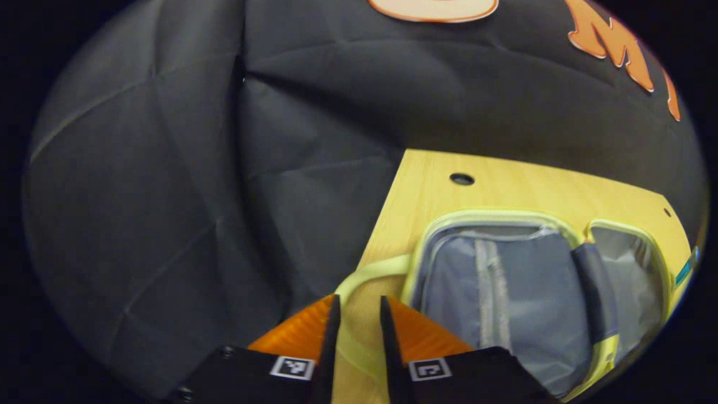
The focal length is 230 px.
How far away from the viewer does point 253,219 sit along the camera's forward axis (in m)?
0.664

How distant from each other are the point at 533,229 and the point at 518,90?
0.361 m

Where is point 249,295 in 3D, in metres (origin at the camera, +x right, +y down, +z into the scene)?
(-0.379, 0.367, 0.668)

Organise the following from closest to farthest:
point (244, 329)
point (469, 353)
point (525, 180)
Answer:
point (469, 353) → point (525, 180) → point (244, 329)

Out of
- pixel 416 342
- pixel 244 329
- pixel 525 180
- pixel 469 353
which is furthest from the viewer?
pixel 244 329

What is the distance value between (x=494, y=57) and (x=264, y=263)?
0.936 m

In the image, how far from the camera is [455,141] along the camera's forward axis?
51.4 centimetres

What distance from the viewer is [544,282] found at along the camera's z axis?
17.8cm

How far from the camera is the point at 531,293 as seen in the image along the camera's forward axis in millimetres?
174

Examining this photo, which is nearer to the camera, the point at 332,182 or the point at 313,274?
the point at 332,182

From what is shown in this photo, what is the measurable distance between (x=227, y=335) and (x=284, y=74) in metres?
0.942

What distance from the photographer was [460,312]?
0.595ft

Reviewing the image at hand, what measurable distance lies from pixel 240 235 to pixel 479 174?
67.9cm

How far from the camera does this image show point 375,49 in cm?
39.0

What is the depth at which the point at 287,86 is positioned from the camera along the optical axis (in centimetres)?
49.9

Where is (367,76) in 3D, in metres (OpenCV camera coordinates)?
(0.018, -0.319, 0.444)

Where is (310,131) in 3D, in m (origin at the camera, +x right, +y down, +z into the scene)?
(-0.128, -0.212, 0.568)

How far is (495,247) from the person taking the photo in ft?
0.776

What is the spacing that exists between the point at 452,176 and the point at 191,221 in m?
0.643

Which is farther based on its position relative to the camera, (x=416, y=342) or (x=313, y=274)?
(x=313, y=274)

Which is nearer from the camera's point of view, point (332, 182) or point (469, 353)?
point (469, 353)

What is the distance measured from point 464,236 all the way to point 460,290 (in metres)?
0.079

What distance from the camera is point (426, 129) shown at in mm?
512
